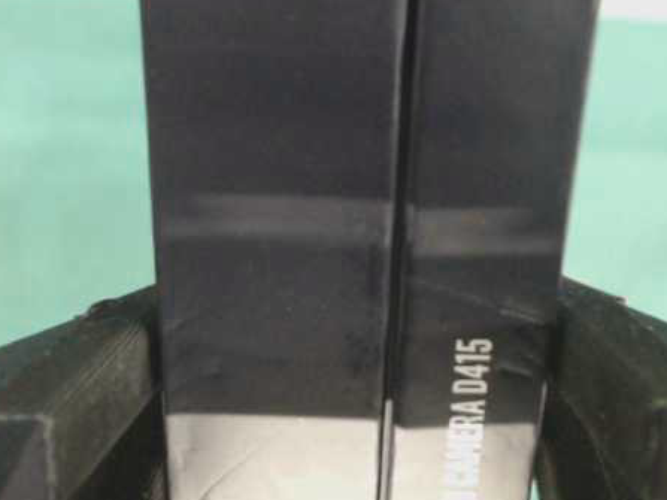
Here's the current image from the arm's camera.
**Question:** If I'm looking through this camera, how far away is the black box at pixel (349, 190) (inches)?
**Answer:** 4.6 inches

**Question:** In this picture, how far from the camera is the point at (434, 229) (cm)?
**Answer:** 11.7 centimetres

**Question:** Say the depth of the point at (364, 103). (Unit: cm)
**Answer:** 11.1 centimetres

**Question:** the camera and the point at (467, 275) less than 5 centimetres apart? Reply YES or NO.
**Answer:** NO

